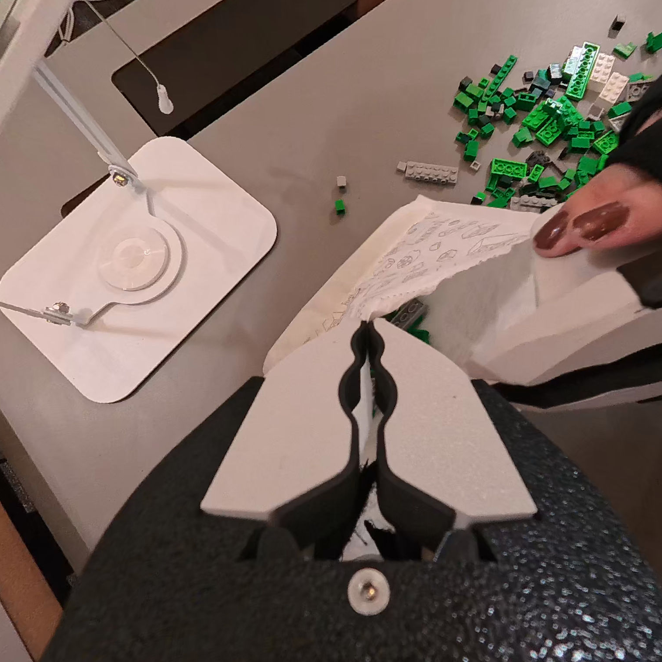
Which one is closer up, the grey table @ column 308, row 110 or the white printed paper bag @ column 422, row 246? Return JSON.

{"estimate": "white printed paper bag"}

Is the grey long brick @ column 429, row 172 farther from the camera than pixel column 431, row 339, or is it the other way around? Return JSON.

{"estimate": "grey long brick @ column 429, row 172"}

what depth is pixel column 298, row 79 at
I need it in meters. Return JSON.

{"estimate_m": 0.374}

